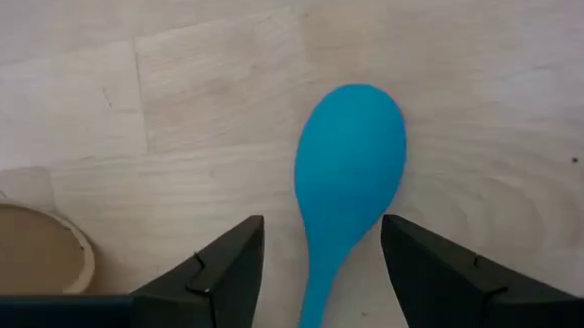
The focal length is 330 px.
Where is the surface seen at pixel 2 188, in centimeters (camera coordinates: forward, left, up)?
(14.9, 13.4, -1.1)

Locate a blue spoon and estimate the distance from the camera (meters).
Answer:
[350,180], 0.105 meters

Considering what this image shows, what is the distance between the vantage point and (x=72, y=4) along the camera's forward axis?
13.5 cm

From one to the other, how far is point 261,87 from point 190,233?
6.4 centimetres

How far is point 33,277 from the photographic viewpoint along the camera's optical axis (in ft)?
0.381

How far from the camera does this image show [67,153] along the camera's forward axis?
0.140 meters

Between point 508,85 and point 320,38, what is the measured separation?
6.3 centimetres

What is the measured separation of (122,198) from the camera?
0.136 m

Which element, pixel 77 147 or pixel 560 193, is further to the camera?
pixel 77 147

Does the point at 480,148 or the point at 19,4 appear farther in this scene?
the point at 19,4

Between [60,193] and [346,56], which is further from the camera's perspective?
[60,193]

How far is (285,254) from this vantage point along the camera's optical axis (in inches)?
4.84

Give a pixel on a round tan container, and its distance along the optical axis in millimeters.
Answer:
(21, 255), 118 millimeters

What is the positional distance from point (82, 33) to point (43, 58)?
0.022m

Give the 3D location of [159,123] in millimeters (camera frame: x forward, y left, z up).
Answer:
(130, 53, 16)

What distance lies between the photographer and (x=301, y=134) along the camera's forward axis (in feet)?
0.374

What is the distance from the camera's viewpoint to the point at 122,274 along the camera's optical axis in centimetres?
13.8

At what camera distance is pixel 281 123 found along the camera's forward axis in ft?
0.394

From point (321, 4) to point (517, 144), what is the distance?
0.262 ft
